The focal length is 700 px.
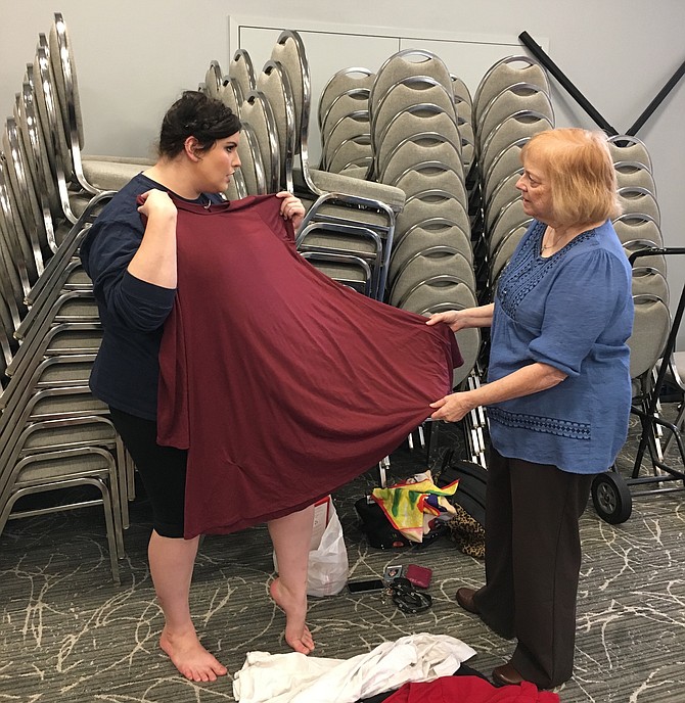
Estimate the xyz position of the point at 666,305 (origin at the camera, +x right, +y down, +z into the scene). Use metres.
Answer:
(1.54, -0.22, 3.33)

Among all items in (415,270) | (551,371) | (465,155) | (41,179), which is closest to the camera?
(551,371)

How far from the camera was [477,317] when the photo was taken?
215 centimetres

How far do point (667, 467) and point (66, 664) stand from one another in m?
2.67

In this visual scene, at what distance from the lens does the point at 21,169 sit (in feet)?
7.27

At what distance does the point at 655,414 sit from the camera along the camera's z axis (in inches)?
140

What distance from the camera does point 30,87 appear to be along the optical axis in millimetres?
2449

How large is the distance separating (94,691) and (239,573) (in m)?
0.67

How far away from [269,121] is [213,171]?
0.71 meters

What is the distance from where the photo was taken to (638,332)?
329 cm

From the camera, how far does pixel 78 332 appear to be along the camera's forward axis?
237cm

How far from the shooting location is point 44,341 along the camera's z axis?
229cm

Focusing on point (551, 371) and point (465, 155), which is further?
point (465, 155)

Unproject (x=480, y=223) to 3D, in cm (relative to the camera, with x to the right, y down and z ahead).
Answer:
(66, -62, 338)

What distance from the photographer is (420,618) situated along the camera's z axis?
90.4 inches

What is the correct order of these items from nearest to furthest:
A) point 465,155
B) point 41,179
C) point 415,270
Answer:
point 41,179 < point 415,270 < point 465,155

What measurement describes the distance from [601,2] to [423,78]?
221 centimetres

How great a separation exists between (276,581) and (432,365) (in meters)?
0.82

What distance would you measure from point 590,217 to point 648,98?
3506 millimetres

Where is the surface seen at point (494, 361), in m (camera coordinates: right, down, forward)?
(0.40, 0.03, 1.85)

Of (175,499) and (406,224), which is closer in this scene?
(175,499)

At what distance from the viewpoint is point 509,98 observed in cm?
313

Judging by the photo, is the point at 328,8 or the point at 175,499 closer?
the point at 175,499
